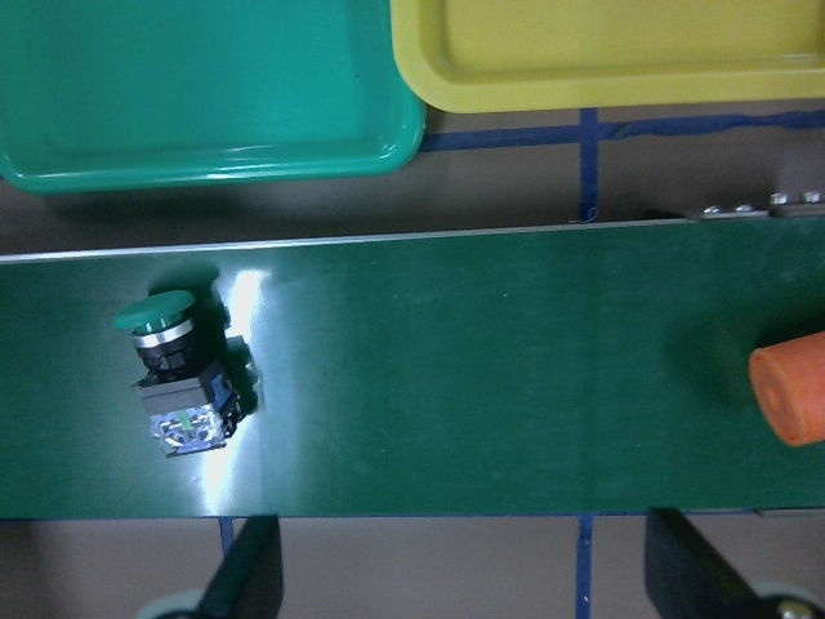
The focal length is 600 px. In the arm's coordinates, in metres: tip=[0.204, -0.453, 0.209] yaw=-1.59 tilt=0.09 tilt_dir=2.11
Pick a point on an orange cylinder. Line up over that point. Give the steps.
Orange cylinder: pixel (789, 368)
Spot straight below the gripper: (461, 377)
Offset right in the image ≈ 0.136 m
Offset up in the image ≈ 0.017 m
Image right, in the arm's axes = (cos(yaw), sin(yaw)) = (cos(-1.59), sin(-1.59)) = (-0.019, -1.000)
Image up, in the arm's axes = (-sin(yaw), cos(yaw)) = (1.000, -0.019)
Move = offset right × image right + offset up × image up = 0.136 × (-0.019, -1.000) + 0.017 × (1.000, -0.019) = (0.014, -0.136) m
Goal = tip + move = (0.204, -0.453) + (0.014, -0.136) = (0.218, -0.589) m
Distance to move = √(0.014² + (-0.136)²) = 0.137 m
Lined up before moving (within 0.02 m)? 0.137 ≥ 0.02, so no
